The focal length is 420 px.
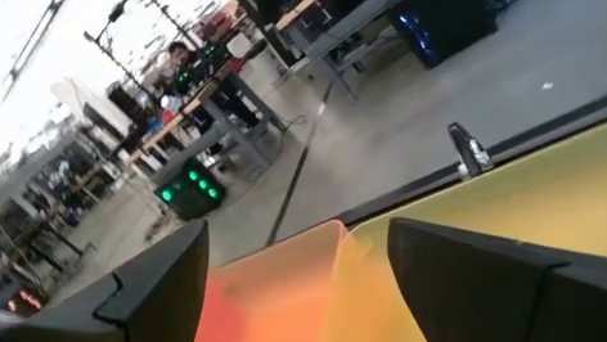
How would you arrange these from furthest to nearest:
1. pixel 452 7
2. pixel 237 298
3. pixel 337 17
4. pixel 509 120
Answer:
1. pixel 337 17
2. pixel 452 7
3. pixel 509 120
4. pixel 237 298

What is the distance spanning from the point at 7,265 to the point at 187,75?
293.4cm

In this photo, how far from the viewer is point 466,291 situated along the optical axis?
7.6cm

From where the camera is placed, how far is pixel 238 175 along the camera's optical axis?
3880 millimetres

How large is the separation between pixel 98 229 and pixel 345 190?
3900 mm

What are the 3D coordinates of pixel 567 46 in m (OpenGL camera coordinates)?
(1.134, 0.536, -1.902)

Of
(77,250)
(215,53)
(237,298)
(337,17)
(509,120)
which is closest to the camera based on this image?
(237,298)

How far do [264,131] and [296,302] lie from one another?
3.465 metres

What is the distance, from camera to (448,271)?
0.267 ft

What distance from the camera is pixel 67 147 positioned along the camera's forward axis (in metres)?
4.343

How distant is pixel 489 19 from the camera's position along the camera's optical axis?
2433 mm

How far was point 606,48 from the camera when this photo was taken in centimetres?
173.8

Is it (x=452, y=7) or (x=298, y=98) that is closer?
(x=452, y=7)

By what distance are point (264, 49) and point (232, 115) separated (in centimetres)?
191.8

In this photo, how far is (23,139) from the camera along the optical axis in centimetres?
419.7

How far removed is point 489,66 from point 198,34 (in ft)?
9.088

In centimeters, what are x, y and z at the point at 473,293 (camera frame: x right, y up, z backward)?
(2.9, -2.1, -7.4)

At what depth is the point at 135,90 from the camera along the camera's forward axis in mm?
3917

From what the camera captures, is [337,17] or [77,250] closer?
[337,17]

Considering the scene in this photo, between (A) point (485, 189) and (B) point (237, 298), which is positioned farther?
(B) point (237, 298)

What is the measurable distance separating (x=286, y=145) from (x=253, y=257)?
322.1cm

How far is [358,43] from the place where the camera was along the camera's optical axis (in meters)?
3.282

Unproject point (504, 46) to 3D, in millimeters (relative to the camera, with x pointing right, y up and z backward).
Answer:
(1044, 649, -2276)
